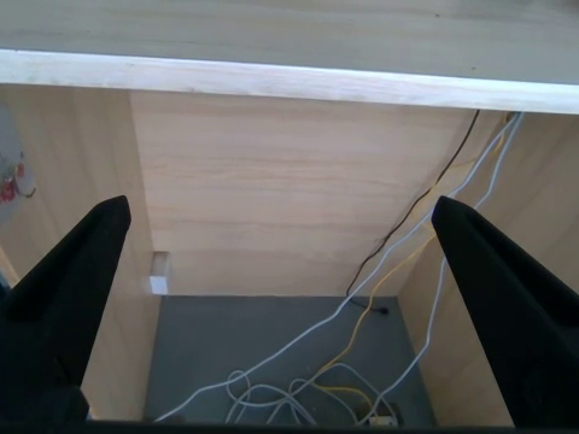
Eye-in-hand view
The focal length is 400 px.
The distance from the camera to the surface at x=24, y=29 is 19.9 centimetres.
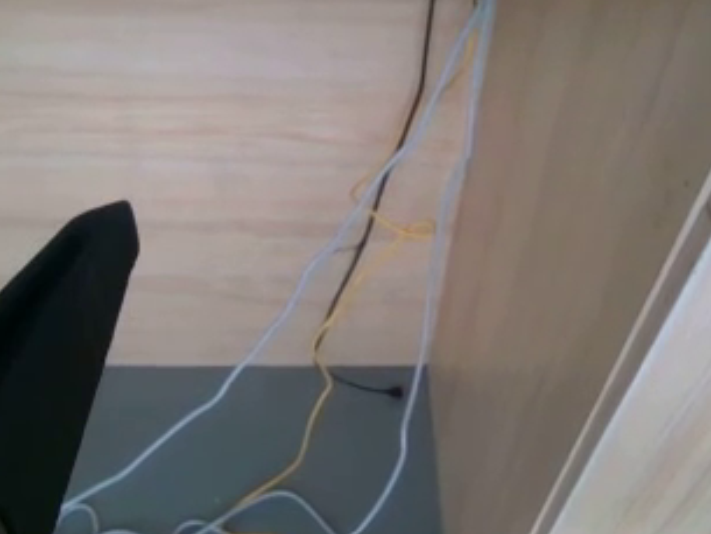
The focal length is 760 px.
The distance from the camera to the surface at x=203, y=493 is 116.0 centimetres.
